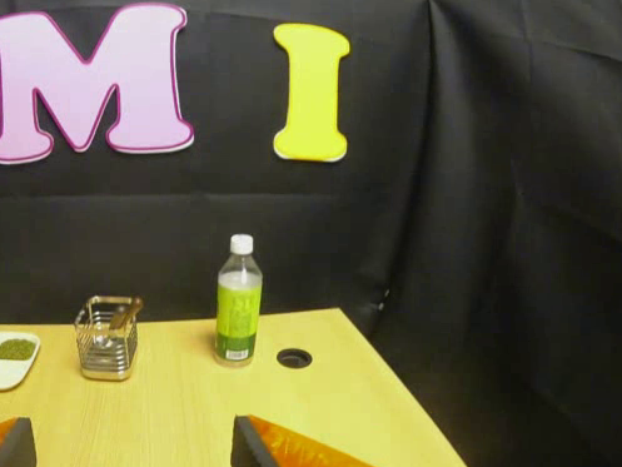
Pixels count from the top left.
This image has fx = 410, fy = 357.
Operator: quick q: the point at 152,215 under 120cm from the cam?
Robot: Yep.
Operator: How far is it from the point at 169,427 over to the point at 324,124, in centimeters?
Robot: 67.1cm.
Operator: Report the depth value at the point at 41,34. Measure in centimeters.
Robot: 52.1cm.
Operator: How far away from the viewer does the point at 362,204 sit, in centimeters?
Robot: 90.6cm.
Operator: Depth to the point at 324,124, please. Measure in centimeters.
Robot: 80.7cm.
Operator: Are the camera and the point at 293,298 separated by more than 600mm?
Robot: Yep.
